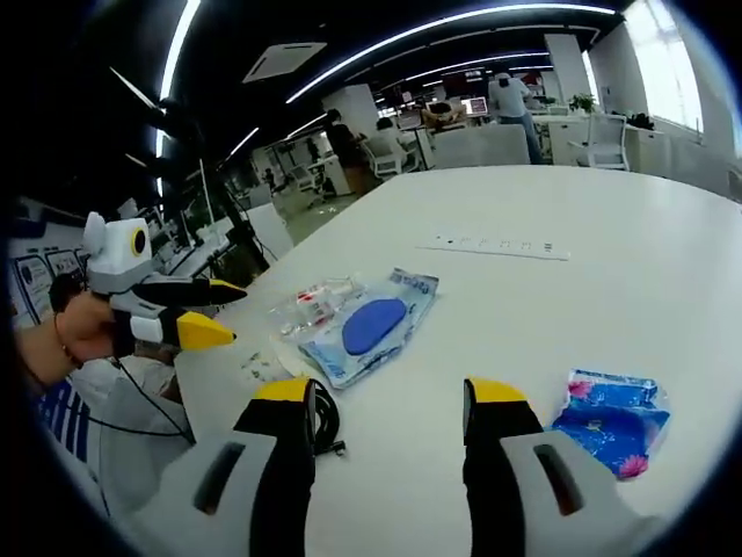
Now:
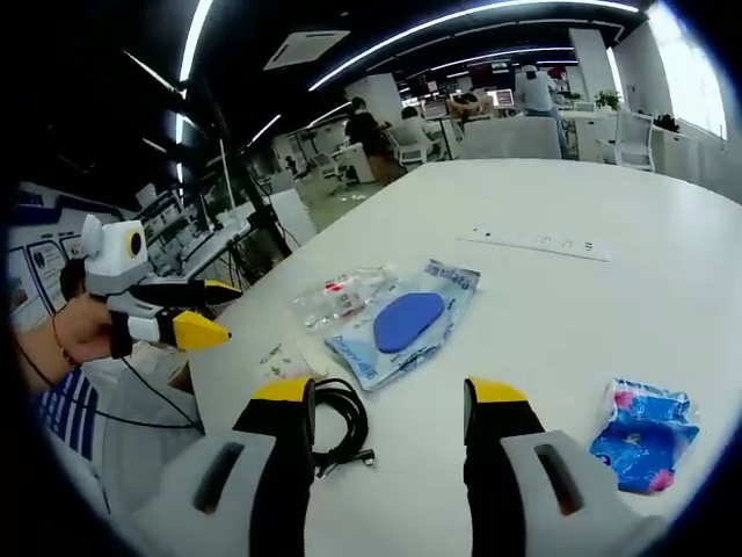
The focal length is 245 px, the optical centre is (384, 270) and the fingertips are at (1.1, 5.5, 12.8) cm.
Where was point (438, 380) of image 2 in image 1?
[401, 377]
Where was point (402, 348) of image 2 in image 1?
[368, 350]
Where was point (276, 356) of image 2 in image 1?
[255, 361]
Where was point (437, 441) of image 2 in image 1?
[404, 433]
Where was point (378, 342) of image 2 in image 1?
[346, 346]
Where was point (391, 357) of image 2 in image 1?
[357, 359]
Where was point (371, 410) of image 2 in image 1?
[341, 406]
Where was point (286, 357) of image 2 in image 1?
[265, 362]
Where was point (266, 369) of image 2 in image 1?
[247, 373]
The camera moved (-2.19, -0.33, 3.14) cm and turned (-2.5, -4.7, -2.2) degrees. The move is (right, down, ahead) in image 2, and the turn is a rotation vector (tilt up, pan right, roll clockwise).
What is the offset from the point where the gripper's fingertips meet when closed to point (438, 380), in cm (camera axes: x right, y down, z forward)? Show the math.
In image 1: (401, 377)
Lens distortion: too large to triangulate
Depth by eye ~ 24.5 cm
Right of the camera ~ 6.0 cm
Down from the camera ~ 12.0 cm
From the fingertips = (right, down, depth) - fingertips = (6.0, 12.0, 24.5) - (1.1, 5.5, 12.8) = (4.9, 6.5, 11.7) cm
Between the fingers? no
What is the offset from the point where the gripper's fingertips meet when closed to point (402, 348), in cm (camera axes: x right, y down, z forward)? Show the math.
In image 1: (368, 350)
Lens distortion: too large to triangulate
Depth by eye ~ 29.0 cm
Right of the camera ~ 2.3 cm
Down from the camera ~ 9.6 cm
From the fingertips = (right, down, depth) - fingertips = (2.3, 9.6, 29.0) - (1.1, 5.5, 12.8) = (1.2, 4.1, 16.2) cm
Between the fingers? no
